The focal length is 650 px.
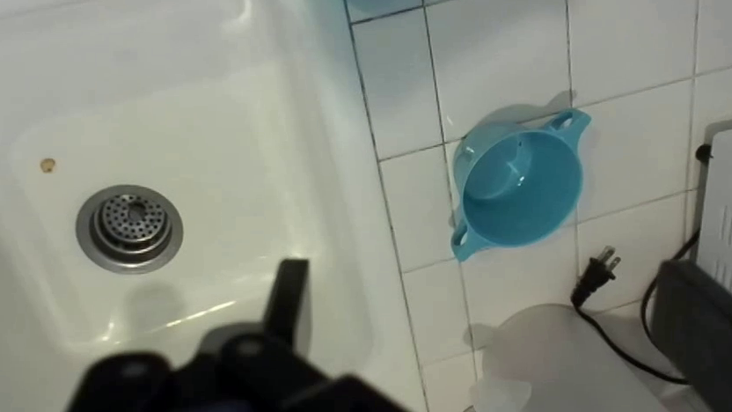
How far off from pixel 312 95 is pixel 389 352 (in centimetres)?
26.0

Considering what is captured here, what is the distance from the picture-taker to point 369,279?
57.5 cm

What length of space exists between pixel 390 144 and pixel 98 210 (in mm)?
363

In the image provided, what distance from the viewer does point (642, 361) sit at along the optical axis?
645mm

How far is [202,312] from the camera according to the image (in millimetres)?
782

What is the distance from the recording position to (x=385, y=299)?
58.8cm

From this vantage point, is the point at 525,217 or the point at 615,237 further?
the point at 615,237

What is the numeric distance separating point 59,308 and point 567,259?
55.3cm

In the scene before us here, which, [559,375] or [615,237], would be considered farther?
[615,237]

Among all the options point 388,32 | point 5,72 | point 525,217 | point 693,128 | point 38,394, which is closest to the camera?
point 388,32

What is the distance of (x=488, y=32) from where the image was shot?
1.622 ft

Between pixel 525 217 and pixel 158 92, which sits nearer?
pixel 525 217

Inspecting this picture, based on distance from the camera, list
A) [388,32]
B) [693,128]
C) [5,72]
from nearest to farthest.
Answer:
[388,32] < [693,128] < [5,72]

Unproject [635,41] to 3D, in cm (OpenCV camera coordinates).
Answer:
(21.8, -13.3, 52.4)

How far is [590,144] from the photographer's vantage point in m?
0.557

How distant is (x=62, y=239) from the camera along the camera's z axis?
70.5 cm

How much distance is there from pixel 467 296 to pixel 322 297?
0.205 meters

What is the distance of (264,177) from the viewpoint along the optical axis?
71.9cm

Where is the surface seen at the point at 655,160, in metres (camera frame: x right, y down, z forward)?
(0.258, -0.040, 0.577)

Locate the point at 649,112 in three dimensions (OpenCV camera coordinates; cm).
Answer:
(24.3, -8.0, 55.5)

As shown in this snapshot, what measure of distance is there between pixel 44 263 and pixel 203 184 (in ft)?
0.638

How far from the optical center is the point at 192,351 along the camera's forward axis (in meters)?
0.761

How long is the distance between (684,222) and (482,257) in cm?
20.1
